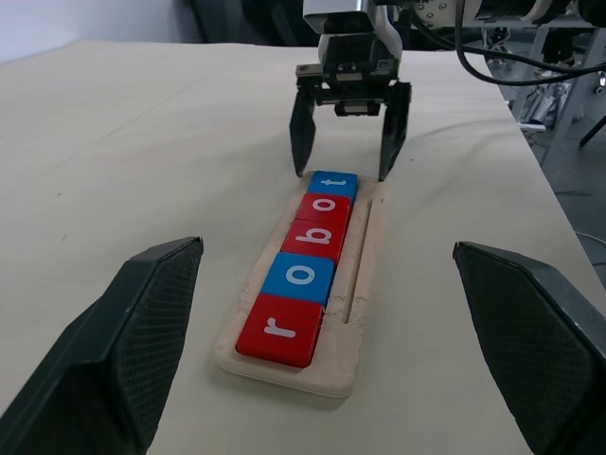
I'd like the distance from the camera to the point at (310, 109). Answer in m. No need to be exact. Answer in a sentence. Relative to the camera, the point at (310, 109) sits at a depth of 0.28 m.
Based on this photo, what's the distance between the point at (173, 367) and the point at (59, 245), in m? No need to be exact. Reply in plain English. Straight-line distance, the point at (173, 367) to the point at (59, 245): 0.18 m.
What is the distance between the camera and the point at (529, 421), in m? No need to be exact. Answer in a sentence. The distance from the camera to the point at (529, 421) is 0.07 m.
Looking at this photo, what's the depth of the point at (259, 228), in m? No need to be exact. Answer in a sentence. In camera coordinates, the point at (259, 228) has a depth of 0.23 m.
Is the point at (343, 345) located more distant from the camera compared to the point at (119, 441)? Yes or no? yes
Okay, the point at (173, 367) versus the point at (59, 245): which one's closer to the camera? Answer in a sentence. Looking at the point at (173, 367) and the point at (59, 245), what sits nearer the lens is the point at (173, 367).
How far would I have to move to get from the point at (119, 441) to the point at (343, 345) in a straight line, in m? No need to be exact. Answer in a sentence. The Euclidean distance from the point at (119, 441) to the point at (343, 345) measures 0.10 m.
